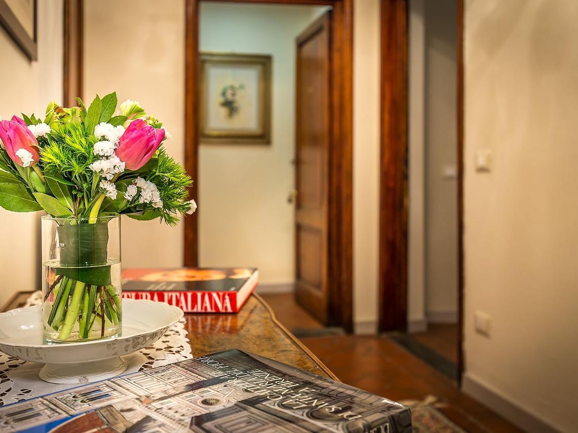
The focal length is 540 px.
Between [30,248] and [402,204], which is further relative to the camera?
[402,204]

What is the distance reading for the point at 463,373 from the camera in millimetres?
2799

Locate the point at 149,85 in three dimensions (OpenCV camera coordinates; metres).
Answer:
(-0.87, -0.81, 3.34)

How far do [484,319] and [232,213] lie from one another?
2920 millimetres

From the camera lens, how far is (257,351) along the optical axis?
895 millimetres

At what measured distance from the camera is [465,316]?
2.79 metres

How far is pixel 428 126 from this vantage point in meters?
3.98

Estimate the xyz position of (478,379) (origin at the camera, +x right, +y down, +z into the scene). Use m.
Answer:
(0.94, 0.81, 2.69)

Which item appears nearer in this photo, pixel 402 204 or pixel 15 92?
pixel 15 92

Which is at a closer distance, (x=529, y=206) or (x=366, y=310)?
(x=529, y=206)

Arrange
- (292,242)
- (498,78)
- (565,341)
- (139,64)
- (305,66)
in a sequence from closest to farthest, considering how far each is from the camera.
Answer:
(565,341) < (498,78) < (139,64) < (305,66) < (292,242)

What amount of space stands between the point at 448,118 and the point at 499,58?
155cm

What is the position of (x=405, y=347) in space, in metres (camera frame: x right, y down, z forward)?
(0.77, 0.86, 3.55)

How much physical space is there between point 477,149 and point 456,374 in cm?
124

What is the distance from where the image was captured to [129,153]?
2.37 ft

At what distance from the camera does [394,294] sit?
149 inches

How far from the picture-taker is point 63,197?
30.4 inches

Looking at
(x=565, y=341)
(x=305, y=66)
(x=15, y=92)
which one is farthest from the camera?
(x=305, y=66)

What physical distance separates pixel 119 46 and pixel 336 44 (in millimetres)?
1459

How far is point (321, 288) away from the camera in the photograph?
4060 mm

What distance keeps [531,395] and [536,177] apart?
3.04 ft

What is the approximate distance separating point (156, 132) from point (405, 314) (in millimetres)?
3341

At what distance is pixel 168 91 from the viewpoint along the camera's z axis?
132 inches
